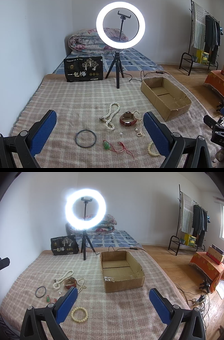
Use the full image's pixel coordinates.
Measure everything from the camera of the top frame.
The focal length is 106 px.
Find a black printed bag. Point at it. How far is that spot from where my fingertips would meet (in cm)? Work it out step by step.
Where the fingertips would meet: at (98, 109), depth: about 13.1 cm
Black printed bag: at (83, 71), depth: about 63.1 cm
Forward = object depth - fingertip depth = 63.1 - 13.1 = 50.0 cm
Right of the fingertips: about -9.1 cm
Down from the fingertips: about -9.6 cm
Distance = sqrt(forward^2 + right^2 + down^2) = sqrt(50.0^2 + (-9.1)^2 + (-9.6)^2) = 51.7 cm
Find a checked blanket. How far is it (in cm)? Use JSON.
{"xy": [67, 103], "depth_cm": 46.0}
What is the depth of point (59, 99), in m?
0.49
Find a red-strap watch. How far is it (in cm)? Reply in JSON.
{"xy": [128, 121], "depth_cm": 37.0}
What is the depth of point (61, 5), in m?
0.90
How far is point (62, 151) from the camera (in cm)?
26.1
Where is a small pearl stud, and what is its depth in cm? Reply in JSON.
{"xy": [121, 133], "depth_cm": 32.0}
